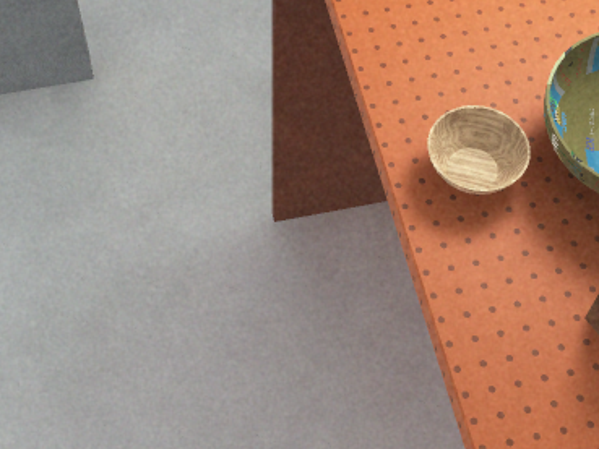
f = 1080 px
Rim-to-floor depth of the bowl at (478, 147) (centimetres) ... 4
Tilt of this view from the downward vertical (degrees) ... 29
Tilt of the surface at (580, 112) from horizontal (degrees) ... 35
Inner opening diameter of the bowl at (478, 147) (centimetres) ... 10
